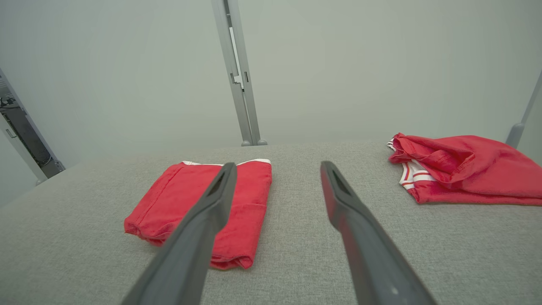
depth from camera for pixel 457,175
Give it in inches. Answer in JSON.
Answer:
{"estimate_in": 10.1}
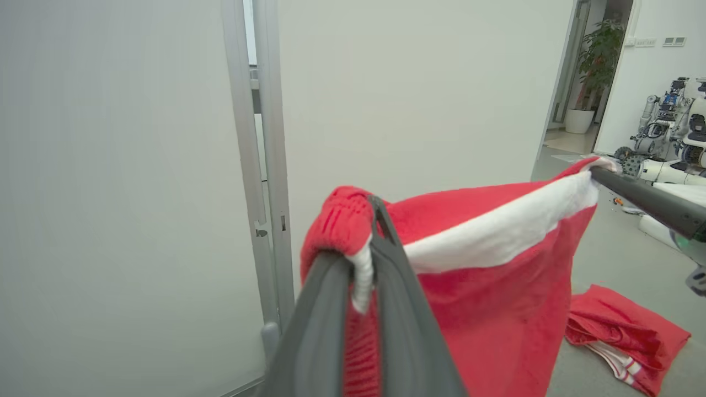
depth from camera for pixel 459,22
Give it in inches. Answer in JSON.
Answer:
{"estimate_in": 23.6}
